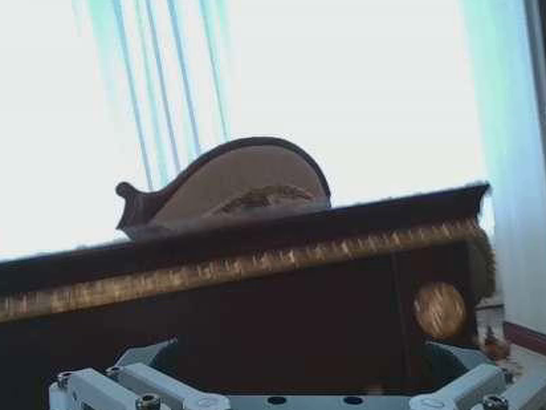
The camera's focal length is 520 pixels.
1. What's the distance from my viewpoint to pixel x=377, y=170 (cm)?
~282.1 cm
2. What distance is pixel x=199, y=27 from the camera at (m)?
~2.693 m
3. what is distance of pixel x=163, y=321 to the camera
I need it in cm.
~38.1 cm
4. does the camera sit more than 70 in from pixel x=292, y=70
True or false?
true
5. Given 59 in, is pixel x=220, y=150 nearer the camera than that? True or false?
false
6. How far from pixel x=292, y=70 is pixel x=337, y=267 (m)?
~2.479 m
